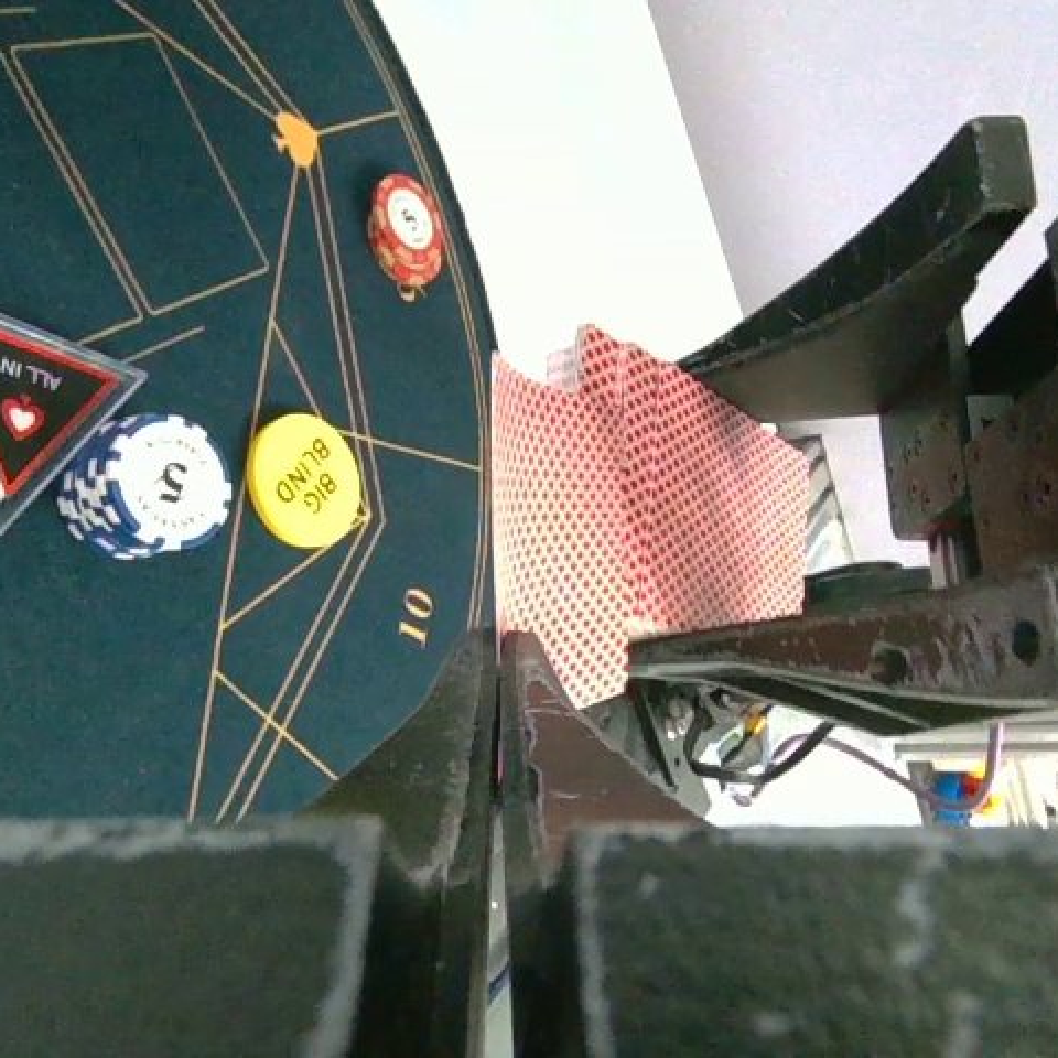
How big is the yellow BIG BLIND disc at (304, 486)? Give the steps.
Physical size ~ 5.0 cm
Edge pixels: (304, 415), (304, 547)
Size in the image = 547 - 415 = 132 px
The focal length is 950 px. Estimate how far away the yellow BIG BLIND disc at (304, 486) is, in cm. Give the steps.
Depth = focal length * physical size / size in the image = 950 * 5.0 / 132 = 36.0 cm
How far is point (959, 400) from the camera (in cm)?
21.7
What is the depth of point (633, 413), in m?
0.217
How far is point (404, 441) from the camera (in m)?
0.407
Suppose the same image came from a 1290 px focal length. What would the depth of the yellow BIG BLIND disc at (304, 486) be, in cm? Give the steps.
Depth = focal length * physical size / size in the image = 1290 * 5.0 / 132 = 48.9 cm
